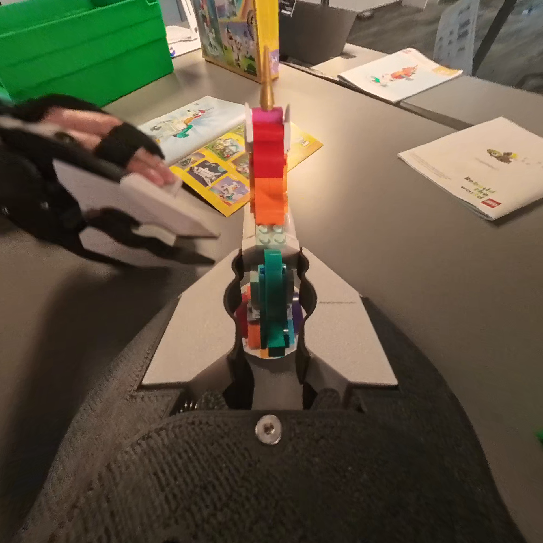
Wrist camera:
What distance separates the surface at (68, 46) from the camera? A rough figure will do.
32 cm
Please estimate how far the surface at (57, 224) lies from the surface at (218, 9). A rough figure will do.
47 cm
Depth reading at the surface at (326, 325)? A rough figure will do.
8 cm
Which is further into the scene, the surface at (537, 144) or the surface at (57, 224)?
the surface at (537, 144)
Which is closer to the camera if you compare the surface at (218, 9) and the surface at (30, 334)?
the surface at (30, 334)
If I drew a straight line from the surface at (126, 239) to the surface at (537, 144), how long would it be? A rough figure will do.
46 cm
